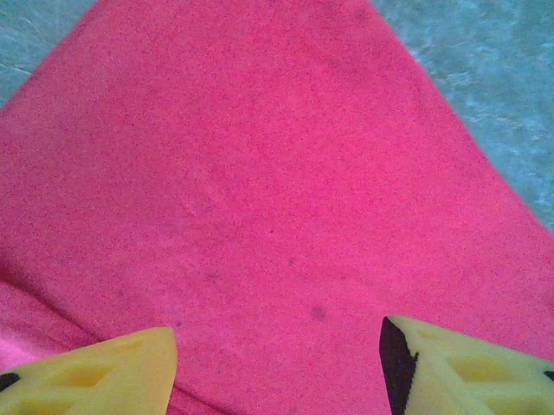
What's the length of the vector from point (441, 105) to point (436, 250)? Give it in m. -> About 0.102 meters apart.
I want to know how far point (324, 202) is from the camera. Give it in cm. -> About 21.1 centimeters.
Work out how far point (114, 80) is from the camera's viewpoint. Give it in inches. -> The camera is 6.4 inches from point (114, 80).
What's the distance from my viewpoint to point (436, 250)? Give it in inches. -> 9.8 inches, roughly.
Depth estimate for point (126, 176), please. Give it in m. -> 0.173 meters from the camera.
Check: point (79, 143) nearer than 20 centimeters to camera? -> Yes.
